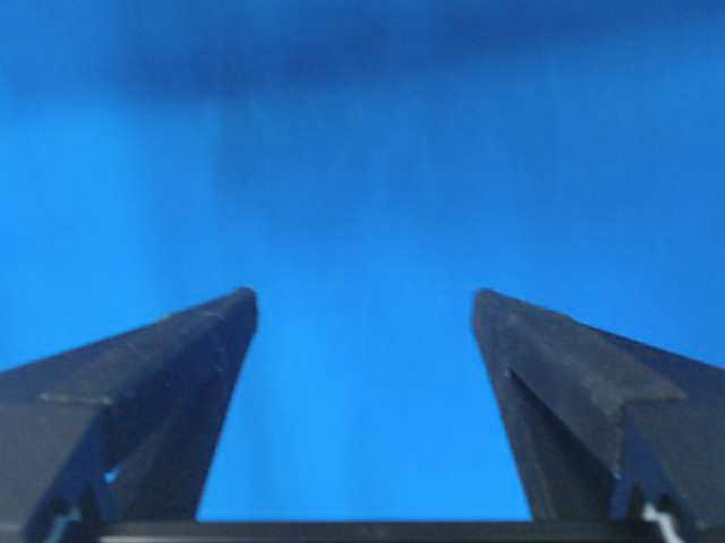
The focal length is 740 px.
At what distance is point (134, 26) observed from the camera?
0.208 metres

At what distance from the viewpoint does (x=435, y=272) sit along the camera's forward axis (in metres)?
0.222

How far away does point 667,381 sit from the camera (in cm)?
9.2

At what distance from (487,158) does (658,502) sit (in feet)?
0.491

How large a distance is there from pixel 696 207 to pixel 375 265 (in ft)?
0.318

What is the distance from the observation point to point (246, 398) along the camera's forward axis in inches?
8.98

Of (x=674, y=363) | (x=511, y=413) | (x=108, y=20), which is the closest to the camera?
(x=674, y=363)

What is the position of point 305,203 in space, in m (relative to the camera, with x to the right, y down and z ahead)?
(-0.016, -0.023, 0.218)

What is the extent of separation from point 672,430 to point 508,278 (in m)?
0.141

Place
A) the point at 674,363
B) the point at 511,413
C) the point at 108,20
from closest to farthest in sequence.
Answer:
1. the point at 674,363
2. the point at 511,413
3. the point at 108,20

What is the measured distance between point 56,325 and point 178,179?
0.059m

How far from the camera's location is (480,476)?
23.3cm

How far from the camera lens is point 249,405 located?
8.99 inches

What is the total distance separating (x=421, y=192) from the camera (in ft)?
0.713

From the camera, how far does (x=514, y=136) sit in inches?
8.46

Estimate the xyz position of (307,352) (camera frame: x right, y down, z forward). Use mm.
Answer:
(-15, 22, 226)

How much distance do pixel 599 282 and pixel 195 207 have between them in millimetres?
123

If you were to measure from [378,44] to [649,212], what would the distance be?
0.308ft

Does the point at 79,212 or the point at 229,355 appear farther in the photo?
the point at 79,212

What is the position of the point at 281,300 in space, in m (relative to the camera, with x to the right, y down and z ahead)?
(-0.023, 0.006, 0.223)

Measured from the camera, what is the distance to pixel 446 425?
0.756 feet

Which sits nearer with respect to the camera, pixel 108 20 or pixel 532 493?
pixel 532 493

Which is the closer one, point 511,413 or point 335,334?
point 511,413
